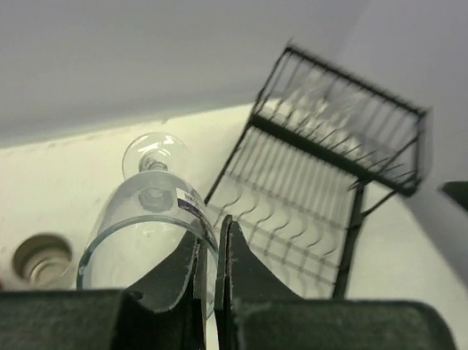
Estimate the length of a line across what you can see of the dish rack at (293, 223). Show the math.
Physical size ≈ 34.2 cm
Edges: (239, 139), (375, 208)
Size in the image = √((375 − 239)² + (208 − 139)²) = 153 px
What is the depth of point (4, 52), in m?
0.535
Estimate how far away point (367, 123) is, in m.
0.901
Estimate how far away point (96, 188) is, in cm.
63.6
